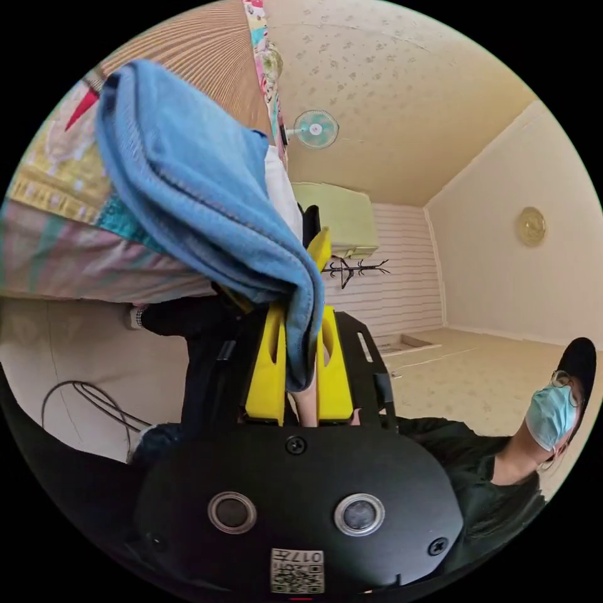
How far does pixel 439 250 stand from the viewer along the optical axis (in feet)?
9.57

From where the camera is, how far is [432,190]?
7.514 feet

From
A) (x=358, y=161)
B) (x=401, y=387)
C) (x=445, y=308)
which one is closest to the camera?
(x=401, y=387)

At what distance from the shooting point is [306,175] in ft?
7.32

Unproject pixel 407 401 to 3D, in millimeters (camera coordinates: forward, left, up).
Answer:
(1079, -766, -681)

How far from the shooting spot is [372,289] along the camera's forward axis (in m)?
3.05

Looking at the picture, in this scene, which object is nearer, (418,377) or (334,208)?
(418,377)

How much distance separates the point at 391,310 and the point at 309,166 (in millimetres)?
2739

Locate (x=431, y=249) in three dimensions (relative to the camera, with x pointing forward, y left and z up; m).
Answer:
(2.967, -2.586, 1.203)

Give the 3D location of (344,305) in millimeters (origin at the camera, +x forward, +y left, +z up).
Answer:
(3094, -709, 57)

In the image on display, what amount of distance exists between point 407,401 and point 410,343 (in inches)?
75.75

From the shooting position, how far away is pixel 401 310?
3.04 m

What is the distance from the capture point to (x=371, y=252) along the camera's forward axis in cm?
285.2

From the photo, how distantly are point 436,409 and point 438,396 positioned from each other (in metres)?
0.18

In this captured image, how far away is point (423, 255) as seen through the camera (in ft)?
9.76

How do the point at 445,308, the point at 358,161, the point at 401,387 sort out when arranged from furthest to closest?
the point at 445,308 → the point at 358,161 → the point at 401,387

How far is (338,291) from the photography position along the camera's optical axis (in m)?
3.08

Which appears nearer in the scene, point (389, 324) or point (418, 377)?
point (418, 377)

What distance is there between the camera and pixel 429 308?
2.99 metres

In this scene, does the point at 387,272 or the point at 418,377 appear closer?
the point at 418,377

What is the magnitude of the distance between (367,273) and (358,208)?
1.13 meters

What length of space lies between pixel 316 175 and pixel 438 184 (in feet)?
7.14

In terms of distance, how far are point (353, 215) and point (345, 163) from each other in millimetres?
829
